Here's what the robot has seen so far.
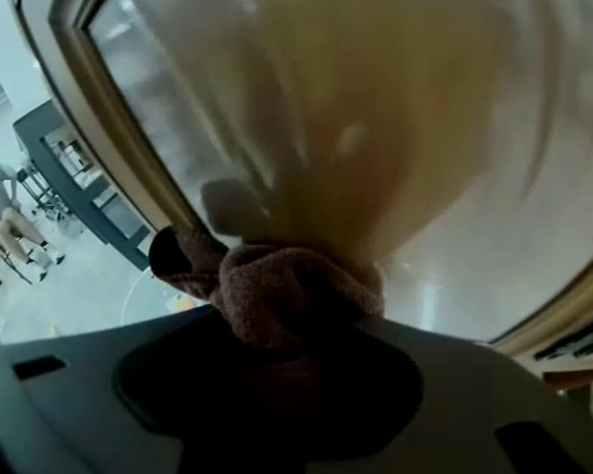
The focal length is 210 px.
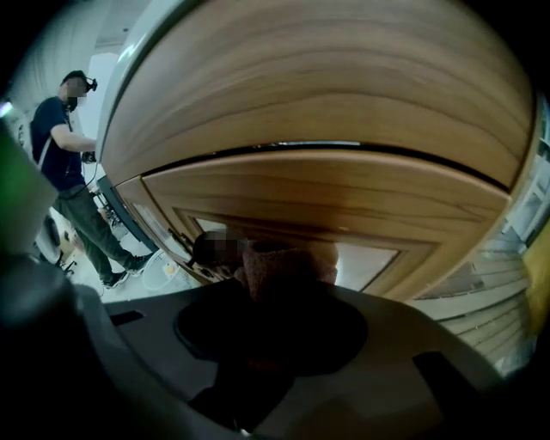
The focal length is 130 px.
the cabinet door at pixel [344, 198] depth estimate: 4.9 centimetres.
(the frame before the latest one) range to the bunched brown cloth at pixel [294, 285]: 8.0 centimetres.
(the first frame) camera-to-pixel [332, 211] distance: 7.3 centimetres.
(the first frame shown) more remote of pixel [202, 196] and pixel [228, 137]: Pixel [202, 196].
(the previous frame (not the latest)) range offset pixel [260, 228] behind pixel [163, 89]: 4.3 centimetres.
